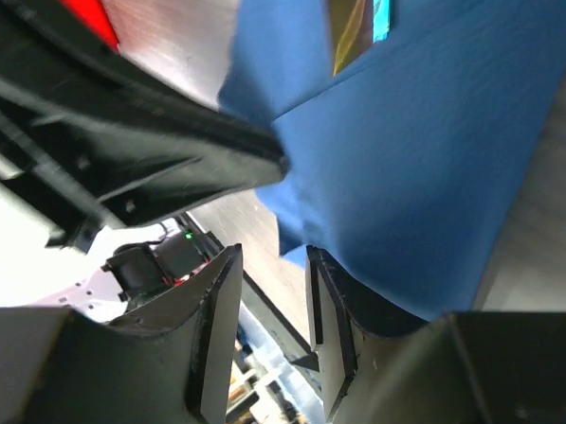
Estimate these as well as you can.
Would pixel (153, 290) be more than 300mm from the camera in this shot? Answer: yes
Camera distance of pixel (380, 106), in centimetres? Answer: That's 10.0cm.
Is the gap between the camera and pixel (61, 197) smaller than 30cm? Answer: yes
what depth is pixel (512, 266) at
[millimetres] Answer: Around 96mm.
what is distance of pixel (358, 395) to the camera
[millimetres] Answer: I'd say 63mm.
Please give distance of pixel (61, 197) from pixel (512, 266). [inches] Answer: Looks like 6.7in.
